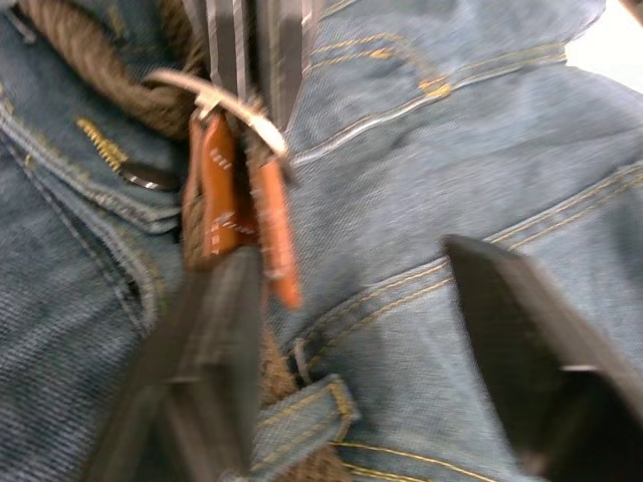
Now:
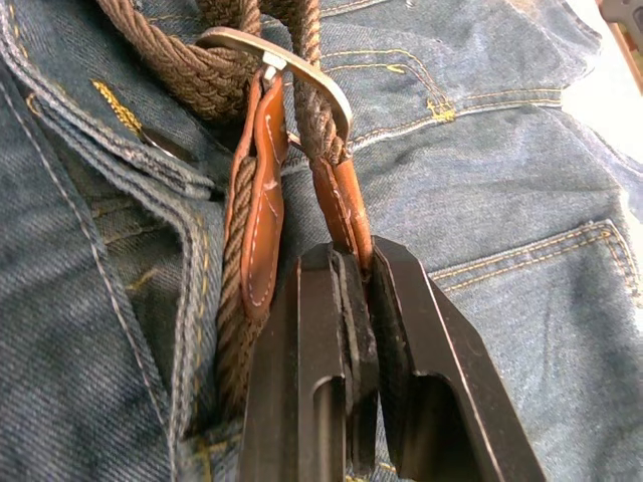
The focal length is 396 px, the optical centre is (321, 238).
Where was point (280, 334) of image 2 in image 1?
on the gripper
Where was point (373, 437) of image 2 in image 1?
on the gripper
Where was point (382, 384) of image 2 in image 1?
on the gripper
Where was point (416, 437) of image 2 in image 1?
on the gripper
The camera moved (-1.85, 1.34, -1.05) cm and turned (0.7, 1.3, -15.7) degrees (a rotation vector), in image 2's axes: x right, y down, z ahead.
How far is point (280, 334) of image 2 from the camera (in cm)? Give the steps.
Same point in image 1: it moves with the camera, so can't triangulate
Depth: about 6.3 cm
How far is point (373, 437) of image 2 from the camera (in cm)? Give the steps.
Same point in image 1: it moves with the camera, so can't triangulate
Depth: about 6.6 cm
